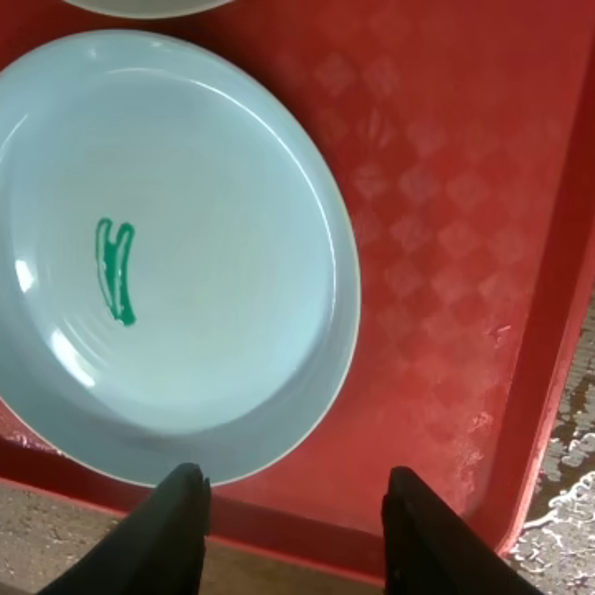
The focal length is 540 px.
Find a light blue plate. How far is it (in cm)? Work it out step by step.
Pixel: (147, 255)
Endpoints: (147, 33), (147, 483)
Span in the image = 483 - 33 = 450 px
True span ≈ 19.0 cm
Depth = focal length · true span / span in the image = 540 · 19.0 / 450 = 22.8 cm
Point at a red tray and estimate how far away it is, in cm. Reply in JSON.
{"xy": [463, 99], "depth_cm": 18.8}
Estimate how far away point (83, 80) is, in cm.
21.0
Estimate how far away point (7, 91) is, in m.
0.212
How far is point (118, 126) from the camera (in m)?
0.215
